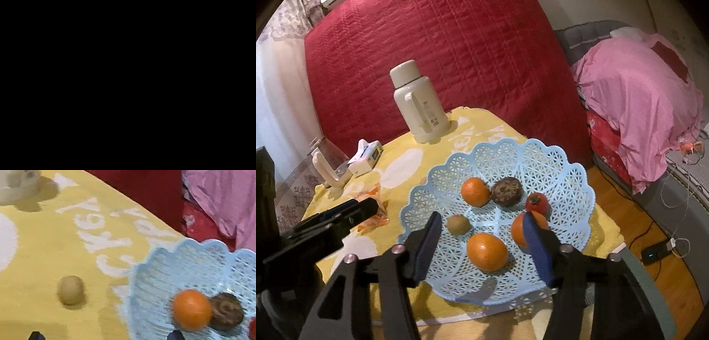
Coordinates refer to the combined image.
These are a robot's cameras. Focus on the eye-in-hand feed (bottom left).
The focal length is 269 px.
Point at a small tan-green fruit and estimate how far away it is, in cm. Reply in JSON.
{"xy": [71, 290], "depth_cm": 25.1}
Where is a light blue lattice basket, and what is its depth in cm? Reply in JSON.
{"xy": [253, 276], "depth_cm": 27.5}
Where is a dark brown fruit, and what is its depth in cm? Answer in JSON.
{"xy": [226, 311], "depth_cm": 24.3}
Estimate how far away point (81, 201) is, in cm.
42.2
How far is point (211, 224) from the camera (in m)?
1.209
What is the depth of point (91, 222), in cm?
37.6
